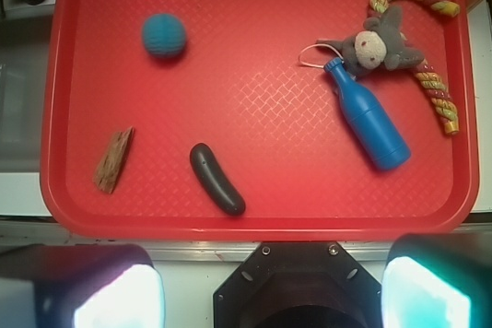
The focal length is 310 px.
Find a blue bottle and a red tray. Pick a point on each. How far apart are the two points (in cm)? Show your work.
Blue bottle: pixel (364, 113), depth: about 25.8 cm
Red tray: pixel (237, 95), depth: about 28.6 cm
Offset across the image: about 11.2 cm
Depth offset = 28.6 - 25.8 = 2.8 cm
Distance = sqrt(offset across the image^2 + depth offset^2) = sqrt(11.2^2 + 2.8^2) = 11.5 cm
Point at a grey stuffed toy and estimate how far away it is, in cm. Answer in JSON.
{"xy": [376, 45], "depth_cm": 25.6}
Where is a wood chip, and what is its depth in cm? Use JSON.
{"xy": [112, 162], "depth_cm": 27.4}
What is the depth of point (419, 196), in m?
0.276
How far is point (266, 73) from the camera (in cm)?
28.8
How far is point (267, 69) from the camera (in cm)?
28.8
